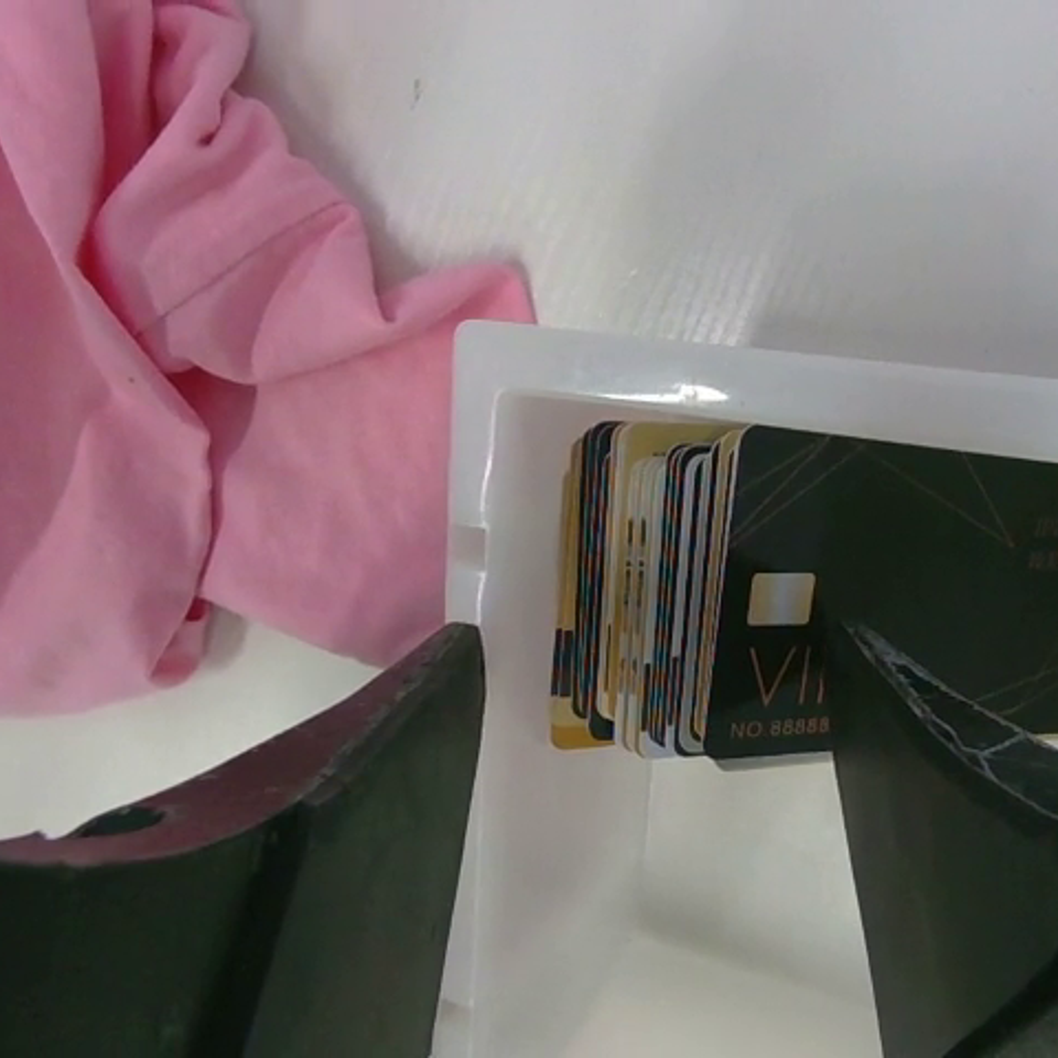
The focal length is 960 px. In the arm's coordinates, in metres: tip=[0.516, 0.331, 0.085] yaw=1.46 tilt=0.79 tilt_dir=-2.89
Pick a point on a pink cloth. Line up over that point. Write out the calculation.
Pink cloth: pixel (93, 391)
Where the gripper would land: (664, 631)
Gap right in the picture ≈ -0.180 m
Gap up in the picture ≈ 0.037 m
Picture right, in the arm's axes = (cos(yaw), sin(yaw)) = (cos(1.46), sin(1.46)) = (0.111, 0.994)
Picture up, in the arm's axes = (-sin(yaw), cos(yaw)) = (-0.994, 0.111)
Move = gap right × picture right + gap up × picture up = -0.180 × (0.111, 0.994) + 0.037 × (-0.994, 0.111) = (-0.057, -0.175) m
Goal = tip + move = (0.516, 0.331) + (-0.057, -0.175) = (0.459, 0.156) m
Length of the move = √((-0.057)² + (-0.175)²) = 0.184 m
Lined up before moving (within 0.02 m)? 0.184 ≥ 0.02, so no
